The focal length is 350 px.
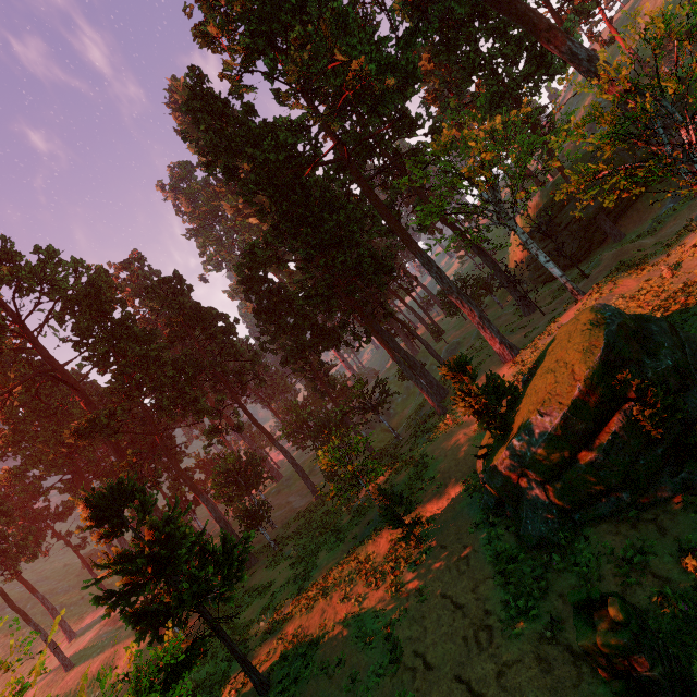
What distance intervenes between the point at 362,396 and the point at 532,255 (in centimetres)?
2538

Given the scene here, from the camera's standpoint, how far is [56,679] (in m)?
33.6

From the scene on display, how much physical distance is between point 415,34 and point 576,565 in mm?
28798

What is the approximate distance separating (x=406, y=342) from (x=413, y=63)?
3466 centimetres

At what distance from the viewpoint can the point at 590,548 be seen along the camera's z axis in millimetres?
10852

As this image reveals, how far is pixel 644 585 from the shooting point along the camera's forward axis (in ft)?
29.3

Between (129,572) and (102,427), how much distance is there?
20.1 metres

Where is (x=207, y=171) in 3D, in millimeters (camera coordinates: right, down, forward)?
(-13039, -16361, 32219)

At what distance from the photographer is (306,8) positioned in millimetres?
22766

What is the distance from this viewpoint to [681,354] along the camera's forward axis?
11.0 metres

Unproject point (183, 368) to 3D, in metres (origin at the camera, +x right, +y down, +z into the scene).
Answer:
(-15.65, 1.91, 33.06)

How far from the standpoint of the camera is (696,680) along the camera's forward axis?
6.91 meters

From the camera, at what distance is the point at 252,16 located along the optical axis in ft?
79.0

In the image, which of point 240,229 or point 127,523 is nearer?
point 127,523

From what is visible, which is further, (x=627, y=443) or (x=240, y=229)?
(x=240, y=229)

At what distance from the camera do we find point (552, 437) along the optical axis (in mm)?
10938

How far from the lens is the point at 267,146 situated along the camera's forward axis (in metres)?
28.4

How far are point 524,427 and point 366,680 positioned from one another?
422 inches

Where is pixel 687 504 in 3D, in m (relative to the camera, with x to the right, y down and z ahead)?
(9.60, 4.42, 9.86)

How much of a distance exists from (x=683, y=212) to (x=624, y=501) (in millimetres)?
27917

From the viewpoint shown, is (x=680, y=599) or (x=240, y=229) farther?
(x=240, y=229)

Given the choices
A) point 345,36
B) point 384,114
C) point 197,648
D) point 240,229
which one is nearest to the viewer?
point 197,648

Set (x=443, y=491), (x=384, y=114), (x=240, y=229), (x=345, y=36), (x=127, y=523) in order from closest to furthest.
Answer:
(x=127, y=523) → (x=443, y=491) → (x=345, y=36) → (x=384, y=114) → (x=240, y=229)
